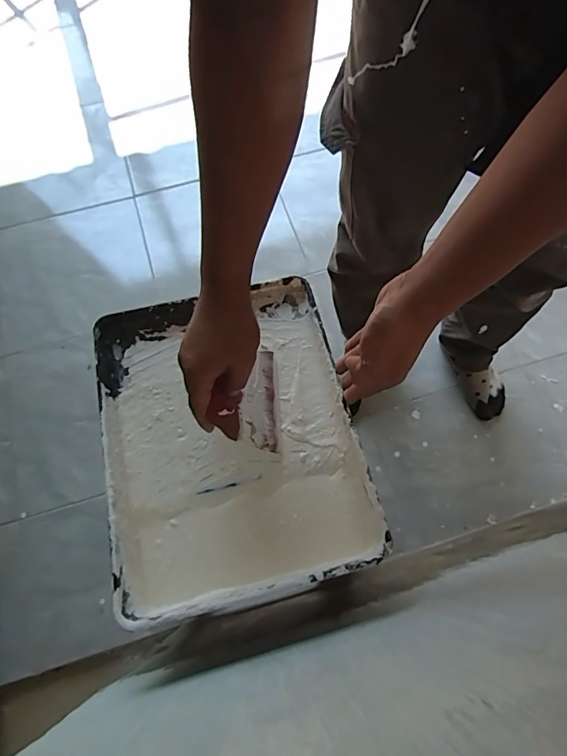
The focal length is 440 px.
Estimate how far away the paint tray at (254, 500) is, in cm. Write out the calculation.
Endpoints: (183, 298), (259, 605)
Real size: about 36.2 cm
Apparent size = sqrt((259 - 183)^2 + (605 - 298)^2) = 316 px
Distance = focal length * real size / apparent size = 440 * 36.2 / 316 = 50.4 cm
